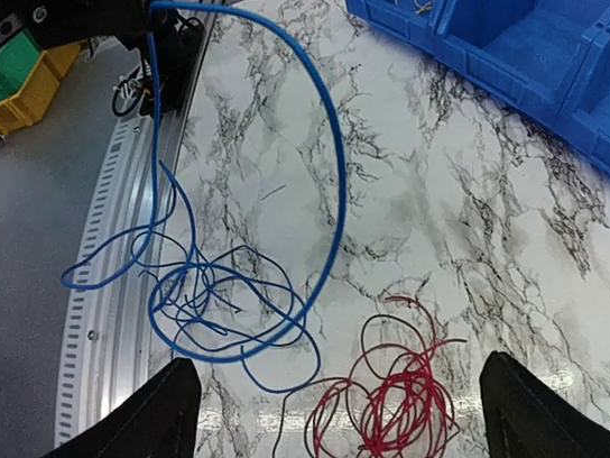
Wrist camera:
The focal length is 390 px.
In the gripper frame, the red coil's up/down displacement from the approach line is 0.168m down.
The forward distance from the fingertips along the gripper's pointing direction to the red coil is 0.077m.
The distance separating the blue three-compartment bin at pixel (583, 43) from the fingertips is 0.318m.
Relative to the end effector, the red coil falls on the right.
